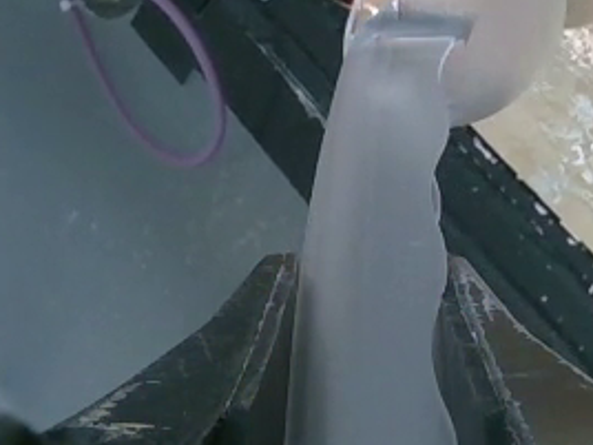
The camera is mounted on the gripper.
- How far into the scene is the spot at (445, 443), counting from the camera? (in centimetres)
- 11.8 centimetres
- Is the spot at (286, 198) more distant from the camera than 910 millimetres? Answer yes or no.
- No
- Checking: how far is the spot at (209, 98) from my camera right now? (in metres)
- 0.584 metres
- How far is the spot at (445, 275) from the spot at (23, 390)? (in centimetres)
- 69.4 centimetres
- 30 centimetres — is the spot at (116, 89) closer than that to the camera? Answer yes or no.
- No
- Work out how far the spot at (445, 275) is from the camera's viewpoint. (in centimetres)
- 13.1 centimetres
